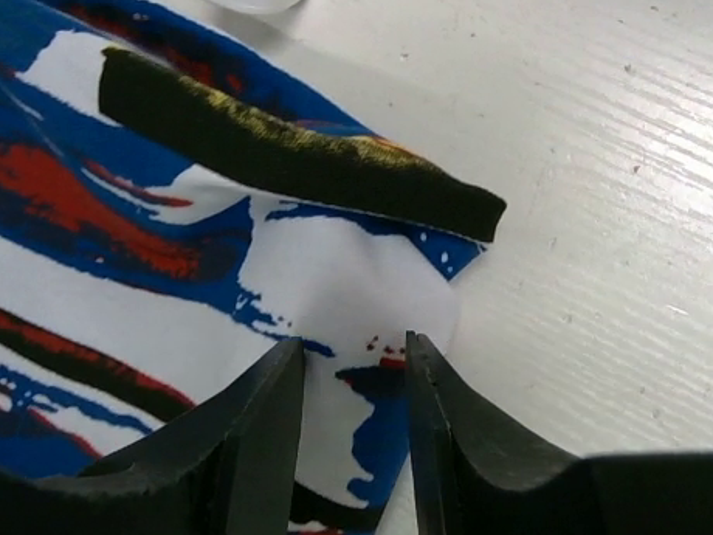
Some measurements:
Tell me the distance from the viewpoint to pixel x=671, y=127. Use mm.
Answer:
approx. 159 millimetres
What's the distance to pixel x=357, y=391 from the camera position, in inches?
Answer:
approx. 6.4 inches
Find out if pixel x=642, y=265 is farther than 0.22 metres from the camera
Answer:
no
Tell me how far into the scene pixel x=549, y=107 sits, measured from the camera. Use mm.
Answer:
approx. 169 millimetres
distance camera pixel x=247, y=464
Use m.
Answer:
approx. 0.085 metres
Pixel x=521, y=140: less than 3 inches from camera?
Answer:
no
